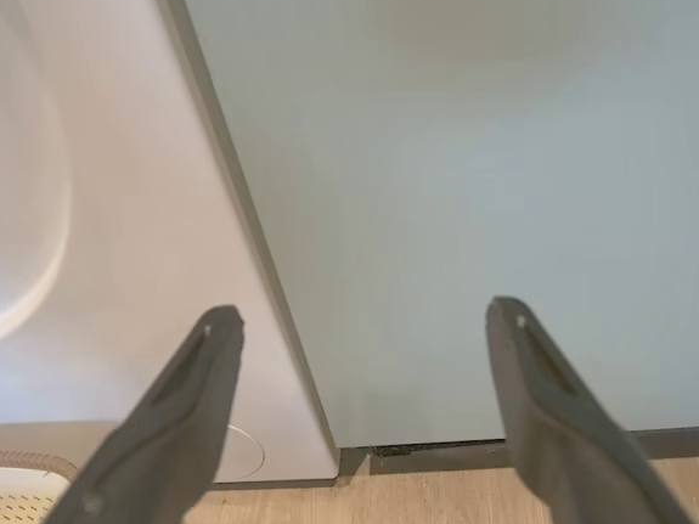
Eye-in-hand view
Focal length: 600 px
From where the picture was taken, the point at (323, 433) is about 501 mm away.
From where the picture was taken, the point at (336, 176) is about 323 mm away.
From where the picture was taken, the point at (122, 52) is about 281 mm away.
